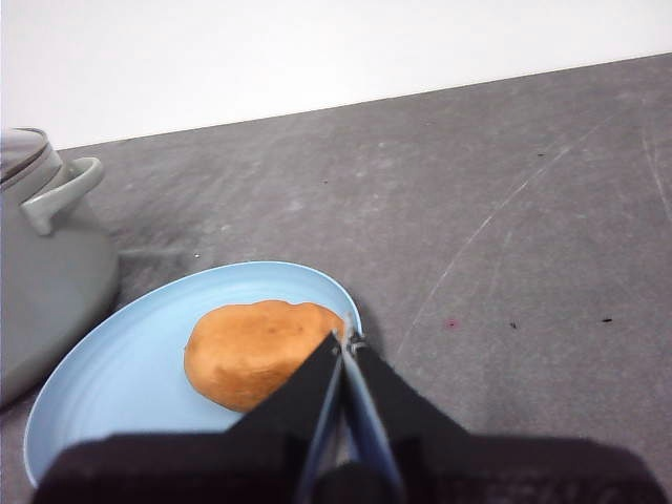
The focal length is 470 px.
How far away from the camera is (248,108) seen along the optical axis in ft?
2.60

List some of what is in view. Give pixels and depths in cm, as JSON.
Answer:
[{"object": "potato", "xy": [257, 353], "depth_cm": 24.2}, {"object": "plate", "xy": [116, 368], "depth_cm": 32.2}]

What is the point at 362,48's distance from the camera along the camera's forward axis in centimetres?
70.6

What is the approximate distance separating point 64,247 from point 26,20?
2.135 feet

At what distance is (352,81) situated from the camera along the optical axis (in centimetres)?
73.6

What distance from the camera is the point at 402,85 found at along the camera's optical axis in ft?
2.38

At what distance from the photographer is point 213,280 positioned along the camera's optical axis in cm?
36.8

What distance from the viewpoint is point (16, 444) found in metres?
0.29

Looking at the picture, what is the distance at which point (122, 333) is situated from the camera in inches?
13.34

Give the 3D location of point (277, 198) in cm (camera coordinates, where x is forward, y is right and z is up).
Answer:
(51.6, -7.3, 5.6)

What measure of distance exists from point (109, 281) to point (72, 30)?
0.59m

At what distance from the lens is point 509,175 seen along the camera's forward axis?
1.473 feet

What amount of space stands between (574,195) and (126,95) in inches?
28.88

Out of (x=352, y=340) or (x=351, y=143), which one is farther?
(x=351, y=143)

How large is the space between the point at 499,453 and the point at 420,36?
714 millimetres

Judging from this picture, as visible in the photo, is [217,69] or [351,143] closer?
[351,143]

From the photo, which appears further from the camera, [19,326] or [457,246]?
[457,246]

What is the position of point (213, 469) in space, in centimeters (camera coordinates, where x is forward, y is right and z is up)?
(5.2, -1.4, -2.4)
